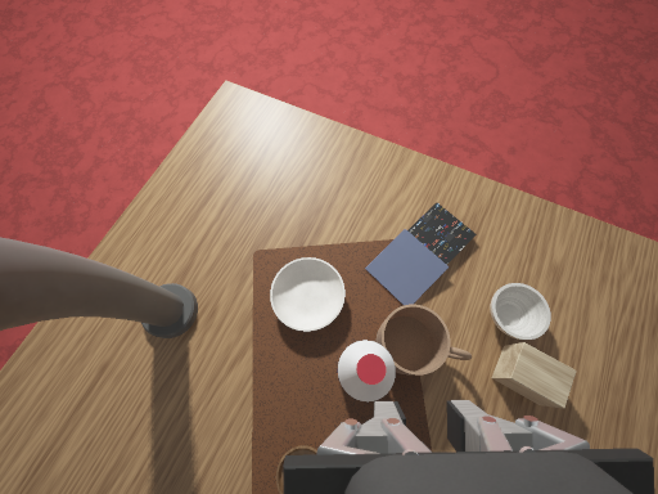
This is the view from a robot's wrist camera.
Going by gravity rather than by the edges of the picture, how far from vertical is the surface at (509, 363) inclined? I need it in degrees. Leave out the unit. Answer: 1
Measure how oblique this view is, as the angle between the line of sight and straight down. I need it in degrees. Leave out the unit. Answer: 21
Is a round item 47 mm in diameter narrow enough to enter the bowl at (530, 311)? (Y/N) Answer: Y
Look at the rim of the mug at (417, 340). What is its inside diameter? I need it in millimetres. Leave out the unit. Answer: 89
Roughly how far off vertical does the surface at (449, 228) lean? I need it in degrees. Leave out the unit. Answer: 90
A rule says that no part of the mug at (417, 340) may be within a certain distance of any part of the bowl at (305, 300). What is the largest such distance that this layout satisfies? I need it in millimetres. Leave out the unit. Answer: 67
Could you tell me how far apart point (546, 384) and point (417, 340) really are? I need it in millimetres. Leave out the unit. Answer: 182
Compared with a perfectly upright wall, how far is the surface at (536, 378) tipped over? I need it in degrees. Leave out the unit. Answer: 90
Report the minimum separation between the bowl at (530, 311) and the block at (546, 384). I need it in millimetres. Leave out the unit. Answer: 8
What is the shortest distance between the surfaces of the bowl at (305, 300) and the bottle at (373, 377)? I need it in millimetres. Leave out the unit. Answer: 50
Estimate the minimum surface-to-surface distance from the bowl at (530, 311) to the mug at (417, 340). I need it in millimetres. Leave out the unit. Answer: 68
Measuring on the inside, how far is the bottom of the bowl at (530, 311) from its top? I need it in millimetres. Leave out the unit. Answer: 39
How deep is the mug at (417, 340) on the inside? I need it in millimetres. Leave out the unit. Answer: 76
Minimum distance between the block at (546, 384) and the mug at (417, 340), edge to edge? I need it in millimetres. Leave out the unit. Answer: 52
